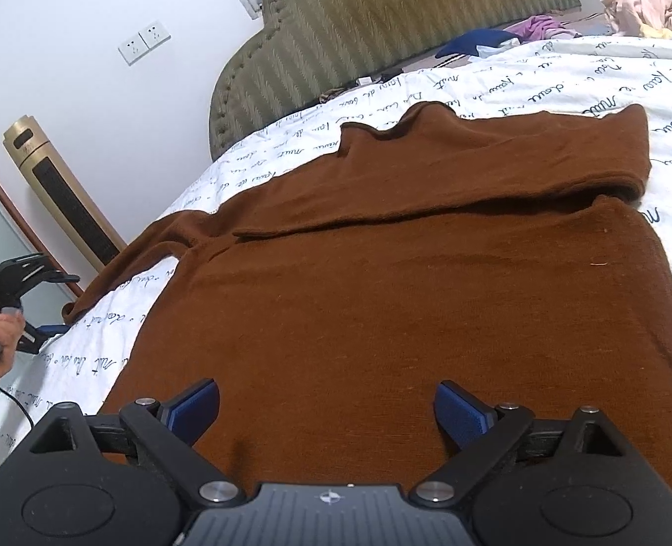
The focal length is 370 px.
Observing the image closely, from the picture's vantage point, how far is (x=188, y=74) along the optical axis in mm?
1067

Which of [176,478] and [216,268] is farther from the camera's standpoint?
[216,268]

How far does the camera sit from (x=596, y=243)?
0.552ft

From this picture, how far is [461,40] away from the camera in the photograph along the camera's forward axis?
952mm

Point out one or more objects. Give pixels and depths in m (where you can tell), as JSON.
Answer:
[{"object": "brown sweater", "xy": [382, 283], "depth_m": 0.228}, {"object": "bed", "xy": [630, 80]}]

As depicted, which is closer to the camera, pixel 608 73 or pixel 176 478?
pixel 176 478

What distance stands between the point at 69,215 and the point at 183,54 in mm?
654

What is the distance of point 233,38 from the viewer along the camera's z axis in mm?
1068

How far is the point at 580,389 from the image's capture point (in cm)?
12.3

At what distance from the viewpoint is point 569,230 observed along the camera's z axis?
18.4 cm

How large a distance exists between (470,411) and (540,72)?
0.52 metres

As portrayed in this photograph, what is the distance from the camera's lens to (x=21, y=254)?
961 millimetres

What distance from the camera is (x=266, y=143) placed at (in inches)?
26.65

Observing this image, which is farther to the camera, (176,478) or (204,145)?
(204,145)

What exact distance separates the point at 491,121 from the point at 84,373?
522 mm

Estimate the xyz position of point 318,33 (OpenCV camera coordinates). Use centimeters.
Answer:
(-5.9, -85.2, 110.9)

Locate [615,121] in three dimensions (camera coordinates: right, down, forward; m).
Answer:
(0.229, -0.129, 0.219)

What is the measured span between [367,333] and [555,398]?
0.11 m
